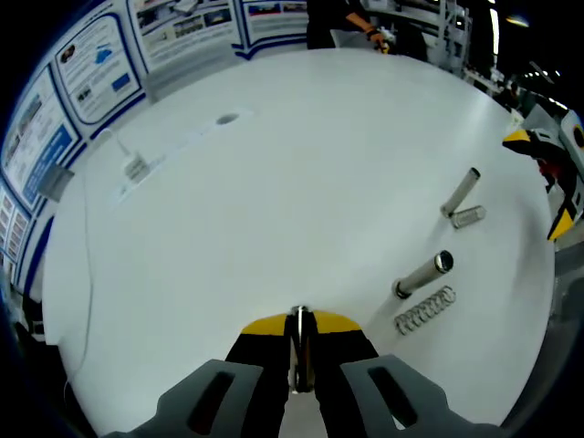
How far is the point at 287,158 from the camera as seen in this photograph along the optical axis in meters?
0.204

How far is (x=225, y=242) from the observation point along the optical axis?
0.156 metres

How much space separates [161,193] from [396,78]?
62.8cm

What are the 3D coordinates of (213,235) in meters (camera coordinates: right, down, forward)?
(-0.072, 0.012, 0.160)

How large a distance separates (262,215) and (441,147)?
26.3 centimetres

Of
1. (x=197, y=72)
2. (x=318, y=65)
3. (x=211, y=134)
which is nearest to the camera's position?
(x=211, y=134)

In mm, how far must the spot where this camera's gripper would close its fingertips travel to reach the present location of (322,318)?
27

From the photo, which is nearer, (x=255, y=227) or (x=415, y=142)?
(x=255, y=227)

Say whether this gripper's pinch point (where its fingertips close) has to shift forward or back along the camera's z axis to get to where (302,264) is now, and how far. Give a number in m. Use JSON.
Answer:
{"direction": "forward", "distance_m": 0.025}

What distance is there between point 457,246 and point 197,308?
0.230 m

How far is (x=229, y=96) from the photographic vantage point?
35.1cm

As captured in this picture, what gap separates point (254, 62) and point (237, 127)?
25.37 inches

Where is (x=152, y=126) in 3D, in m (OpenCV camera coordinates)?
(-0.362, -0.245, 0.348)

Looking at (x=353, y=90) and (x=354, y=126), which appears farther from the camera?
(x=353, y=90)

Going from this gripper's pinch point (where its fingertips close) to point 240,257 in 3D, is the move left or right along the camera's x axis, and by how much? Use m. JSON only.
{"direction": "left", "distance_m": 0.047}

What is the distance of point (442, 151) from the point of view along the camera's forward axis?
0.200 m

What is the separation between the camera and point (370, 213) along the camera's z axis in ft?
0.518

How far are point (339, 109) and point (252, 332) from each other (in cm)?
30.6

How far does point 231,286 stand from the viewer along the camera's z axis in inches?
5.31

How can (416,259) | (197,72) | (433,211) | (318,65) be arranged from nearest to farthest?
(416,259)
(433,211)
(318,65)
(197,72)

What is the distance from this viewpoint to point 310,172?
0.622ft

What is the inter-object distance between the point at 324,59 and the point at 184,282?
78.9cm

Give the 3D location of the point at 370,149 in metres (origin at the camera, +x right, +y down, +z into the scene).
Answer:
(0.088, -0.086, 0.204)

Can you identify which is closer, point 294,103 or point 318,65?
point 294,103

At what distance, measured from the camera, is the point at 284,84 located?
35.4 cm

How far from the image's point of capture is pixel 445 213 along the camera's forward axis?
148 millimetres

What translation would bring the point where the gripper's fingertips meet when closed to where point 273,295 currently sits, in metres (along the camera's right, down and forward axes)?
(-0.019, -0.007, 0.014)
